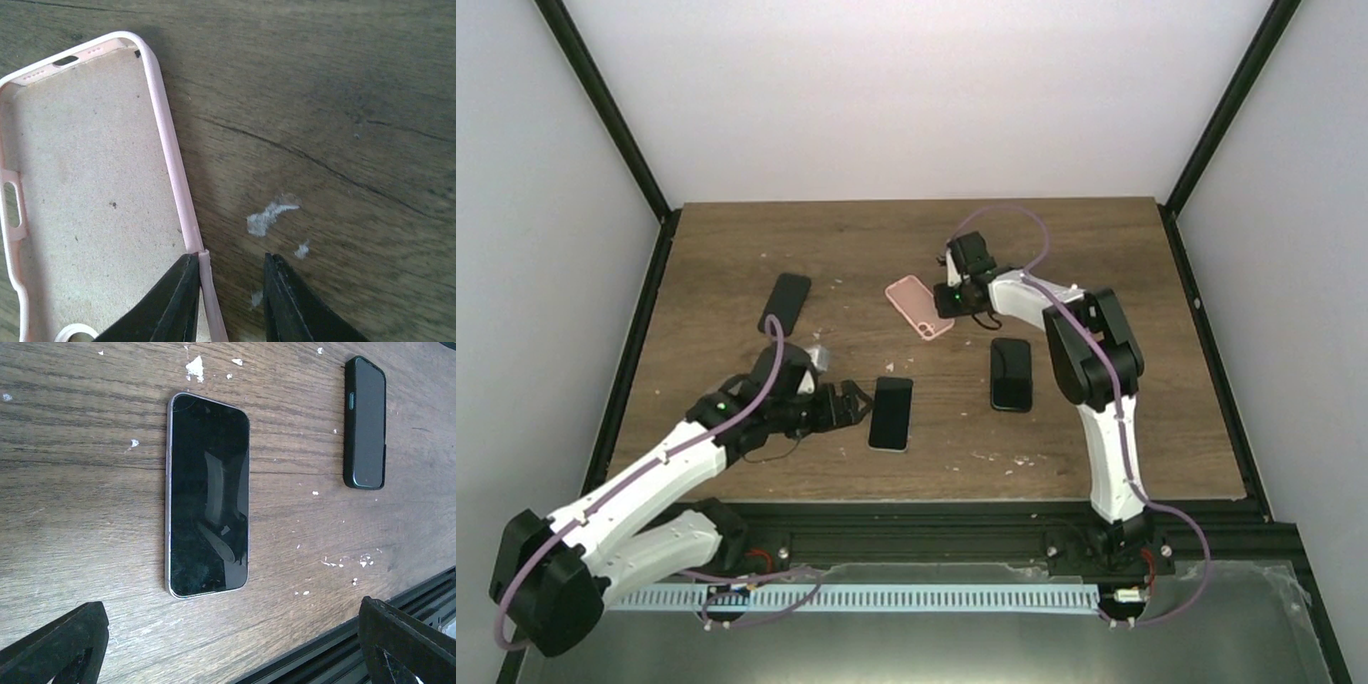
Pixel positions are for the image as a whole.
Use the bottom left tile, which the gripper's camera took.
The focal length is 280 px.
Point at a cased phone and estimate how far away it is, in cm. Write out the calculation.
Location: (364, 424)
Edges: (363, 489), (366, 358)
Size in pixels = sqrt((366 - 363)^2 + (489 - 358)^2) = 131 px
Real size: about 15.4 cm
Distance from the camera = focal length * real size / size in pixels = 280 * 15.4 / 131 = 32.9 cm
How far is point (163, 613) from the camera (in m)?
0.200
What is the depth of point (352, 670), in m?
0.343
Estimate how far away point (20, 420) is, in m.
0.150
